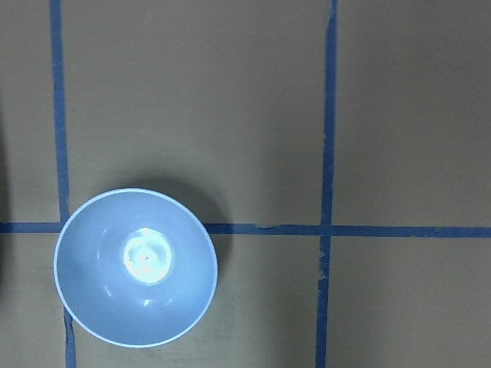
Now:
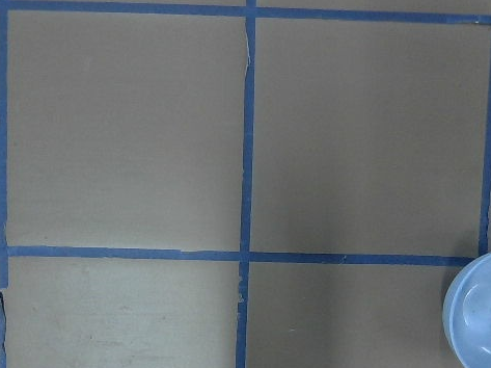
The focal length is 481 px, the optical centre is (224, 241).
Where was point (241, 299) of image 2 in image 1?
[322, 276]
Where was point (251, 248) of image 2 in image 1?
[333, 222]
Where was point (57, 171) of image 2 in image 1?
[121, 139]
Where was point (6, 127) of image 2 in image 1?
[65, 92]
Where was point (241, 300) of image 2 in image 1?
[322, 277]
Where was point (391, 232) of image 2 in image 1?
[490, 201]
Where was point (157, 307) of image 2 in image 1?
[231, 284]
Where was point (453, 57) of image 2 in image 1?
out of view
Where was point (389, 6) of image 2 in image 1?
out of view
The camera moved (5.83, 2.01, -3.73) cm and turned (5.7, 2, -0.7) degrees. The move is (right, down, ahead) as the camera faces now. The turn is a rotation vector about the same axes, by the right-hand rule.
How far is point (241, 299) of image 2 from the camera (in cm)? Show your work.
In image 1: (322, 276)
Lens distortion: small
Without the rotation = (322, 276) rotated by (-5.7, -2, 0.7) degrees = (305, 325)
Parallax in x = 305 - 241 = 64 px
Pixels from centre = 305 - 224 = 81 px
Depth = (focal length × move right - pixels from centre × move ahead) / parallax = (481 × 5.83 - 81 × (-3.73)) / 64 = (2804.23 - (-302.13)) / 64 = 3106.36 / 64 = 48.5 cm
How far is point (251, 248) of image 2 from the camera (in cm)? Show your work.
In image 1: (333, 222)
Lens distortion: small
Without the rotation = (333, 222) rotated by (-5.7, -2, 0.7) degrees = (316, 271)
Parallax in x = 316 - 251 = 65 px
Pixels from centre = 316 - 224 = 92 px
Depth = (focal length × move right - pixels from centre × move ahead) / parallax = (481 × 5.83 - 92 × (-3.73)) / 65 = (2804.23 - (-343.16)) / 65 = 3147.39 / 65 = 48.4 cm
